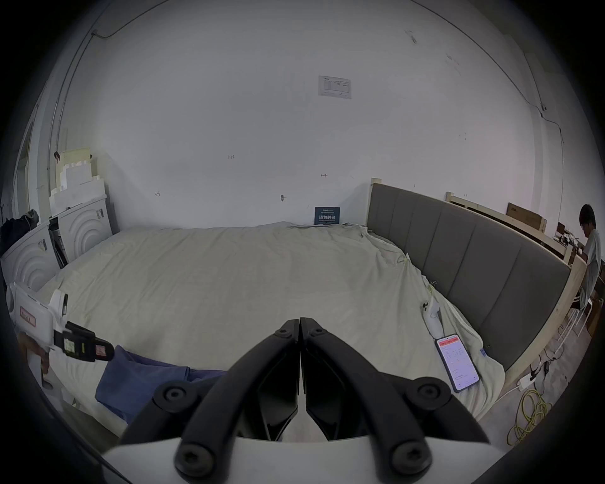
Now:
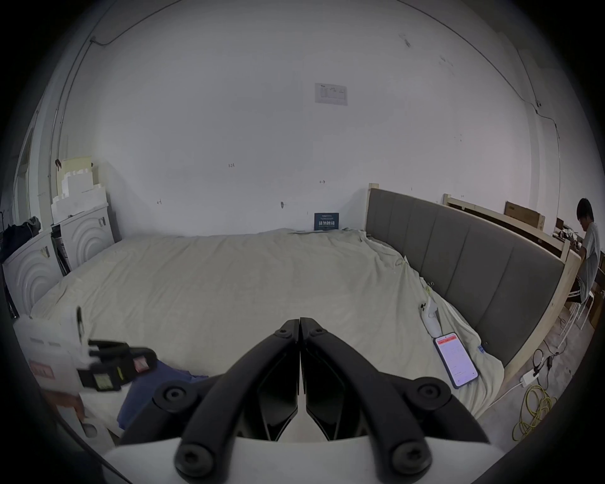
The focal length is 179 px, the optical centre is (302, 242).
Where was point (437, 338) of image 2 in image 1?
[438, 340]
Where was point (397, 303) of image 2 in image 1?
[398, 302]
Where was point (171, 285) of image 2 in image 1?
[167, 278]
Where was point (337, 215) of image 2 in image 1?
[338, 209]
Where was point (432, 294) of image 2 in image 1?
[435, 293]
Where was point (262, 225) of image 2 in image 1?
[261, 218]
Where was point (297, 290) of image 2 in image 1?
[295, 286]
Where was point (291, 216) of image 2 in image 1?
[291, 210]
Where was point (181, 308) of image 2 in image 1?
[176, 302]
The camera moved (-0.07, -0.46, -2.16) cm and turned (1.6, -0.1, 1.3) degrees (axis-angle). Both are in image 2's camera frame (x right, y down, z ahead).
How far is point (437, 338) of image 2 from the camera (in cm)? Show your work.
Match in image 1: (438, 340)
Lens distortion: too large to triangulate
Depth by eye ≈ 34.8 cm
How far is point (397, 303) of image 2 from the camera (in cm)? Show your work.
Match in image 1: (398, 302)
Lens distortion: too large to triangulate
Depth by eye ≈ 49.2 cm
